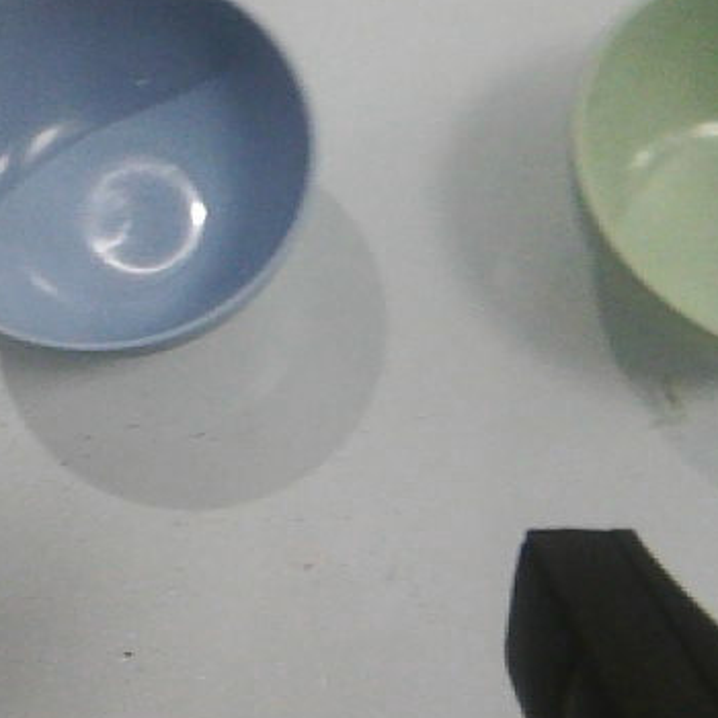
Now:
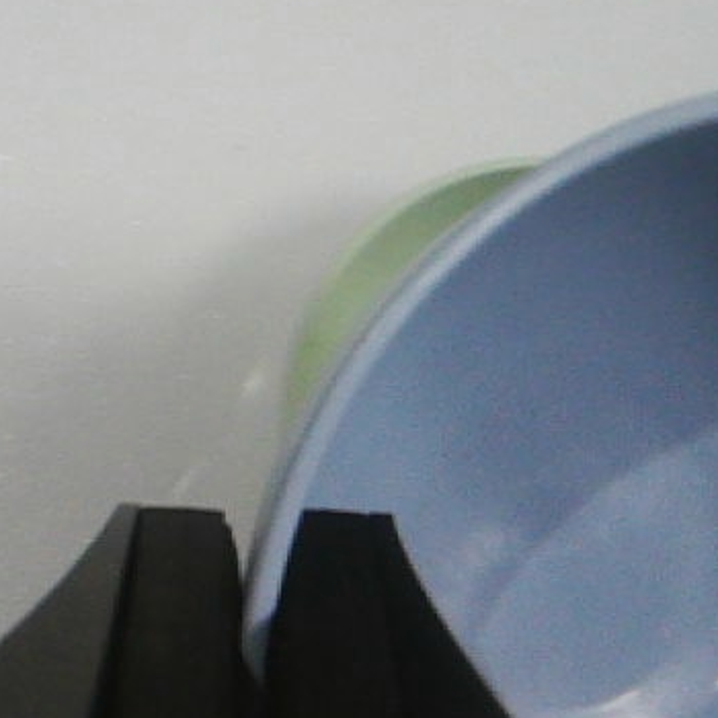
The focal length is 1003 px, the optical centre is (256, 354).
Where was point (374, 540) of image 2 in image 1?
on the gripper
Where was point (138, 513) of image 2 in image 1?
on the gripper
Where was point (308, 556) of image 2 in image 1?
on the gripper
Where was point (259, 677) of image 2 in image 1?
on the gripper
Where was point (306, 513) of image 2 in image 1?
on the gripper
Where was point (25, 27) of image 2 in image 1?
out of view
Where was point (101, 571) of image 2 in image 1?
on the gripper
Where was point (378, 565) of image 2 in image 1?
on the gripper
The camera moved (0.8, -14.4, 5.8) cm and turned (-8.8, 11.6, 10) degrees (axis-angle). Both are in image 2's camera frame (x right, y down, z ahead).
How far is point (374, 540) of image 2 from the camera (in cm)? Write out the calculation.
Match in image 1: it moves with the camera, so can't triangulate
Estimated depth: about 11.0 cm
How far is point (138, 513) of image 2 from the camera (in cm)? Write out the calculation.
Match in image 1: it moves with the camera, so can't triangulate
Estimated depth: about 11.4 cm
